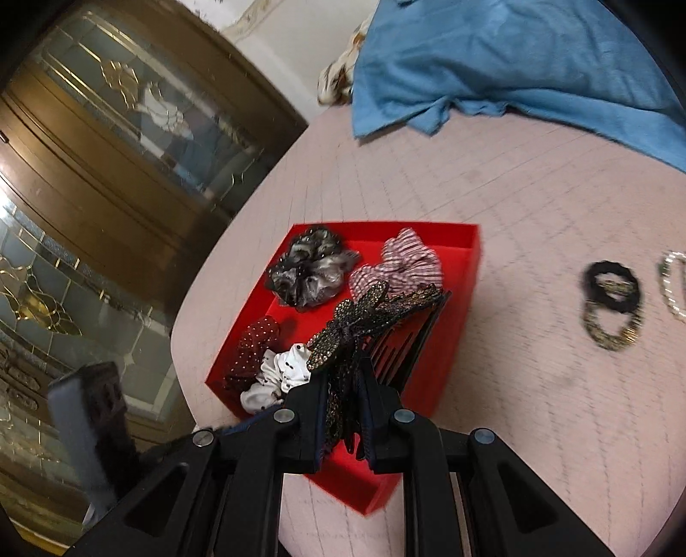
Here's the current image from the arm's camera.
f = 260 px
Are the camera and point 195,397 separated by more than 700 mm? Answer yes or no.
No.
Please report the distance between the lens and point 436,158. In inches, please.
About 12.1 in.
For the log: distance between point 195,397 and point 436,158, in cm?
About 50.4 cm.
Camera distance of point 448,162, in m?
About 0.293 m.
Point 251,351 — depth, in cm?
About 23.7 cm.
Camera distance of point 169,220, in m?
About 0.774 m.
